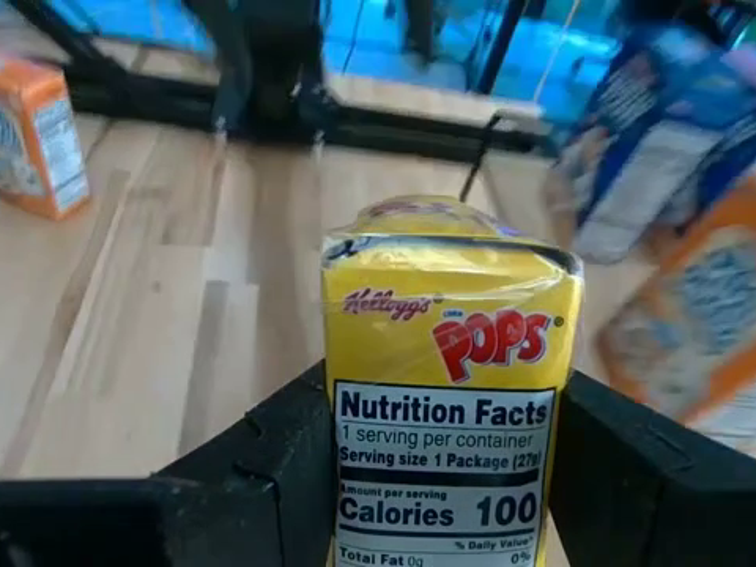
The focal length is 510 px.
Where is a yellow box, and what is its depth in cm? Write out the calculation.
Position in the image: (454, 293)
Edges: (328, 381), (564, 381)
Size in pixels = 564 - 328 = 236 px
Real size ~ 3.8 cm
Depth = focal length * real size / size in pixels = 510 * 3.8 / 236 = 8.2 cm
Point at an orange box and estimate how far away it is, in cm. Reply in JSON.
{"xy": [7, 93], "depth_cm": 35.9}
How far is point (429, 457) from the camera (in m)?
0.08
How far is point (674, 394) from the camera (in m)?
0.22
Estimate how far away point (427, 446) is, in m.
0.08
